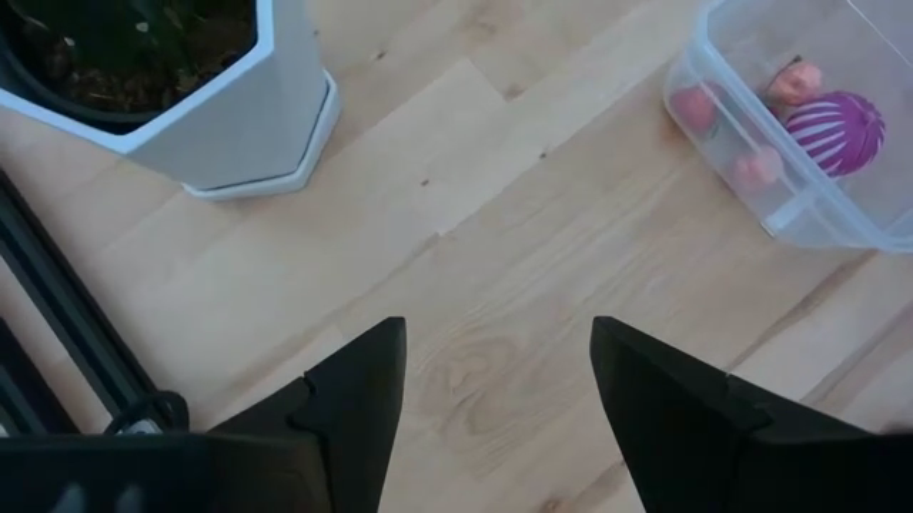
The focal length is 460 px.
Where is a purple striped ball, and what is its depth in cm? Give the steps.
Position in the image: (838, 127)
Edge pixels: (813, 99), (870, 161)
Size in the image = √((870 − 813)² + (161 − 99)²) = 84 px
Real size ≈ 5.3 cm
Distance from the camera = focal length × real size ÷ size in the image = 460 × 5.3 ÷ 84 = 29.0 cm
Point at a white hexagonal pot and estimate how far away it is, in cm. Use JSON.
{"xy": [236, 141], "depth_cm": 23.4}
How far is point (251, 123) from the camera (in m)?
0.227
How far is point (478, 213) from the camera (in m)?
0.320
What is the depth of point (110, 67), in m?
0.198
